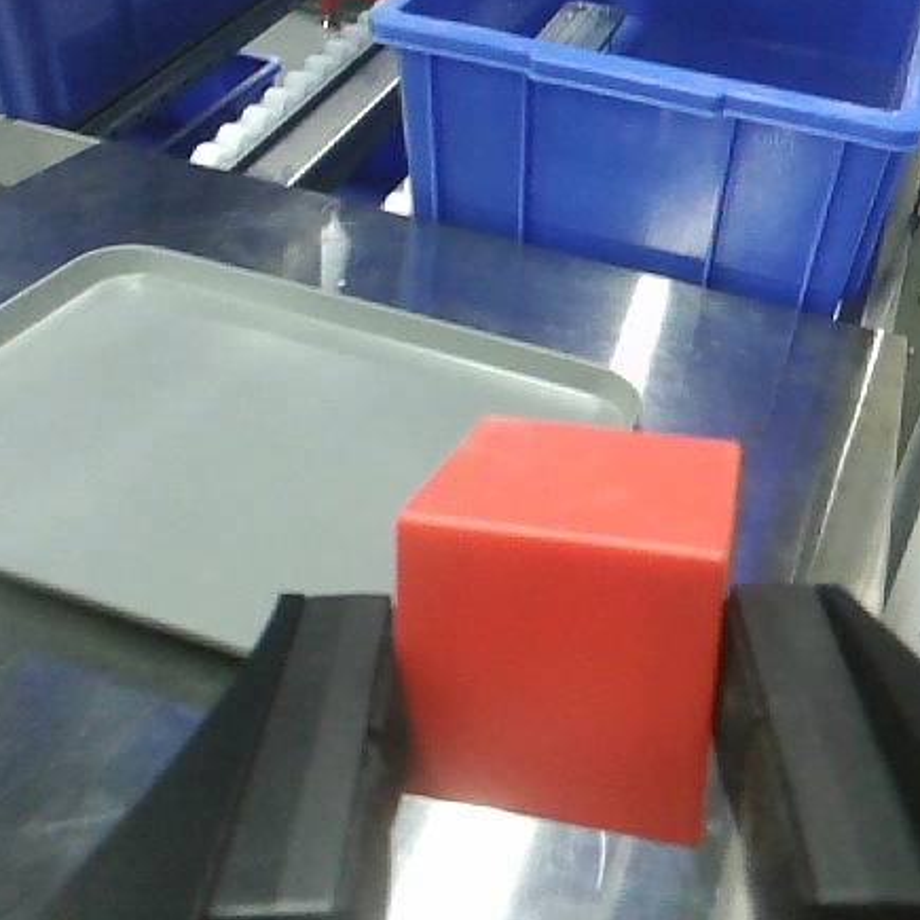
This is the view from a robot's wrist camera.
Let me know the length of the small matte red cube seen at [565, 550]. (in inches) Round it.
2 inches, roughly.
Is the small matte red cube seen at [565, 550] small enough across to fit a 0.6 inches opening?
no
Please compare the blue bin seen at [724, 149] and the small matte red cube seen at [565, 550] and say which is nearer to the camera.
Pretty sure it's the small matte red cube.
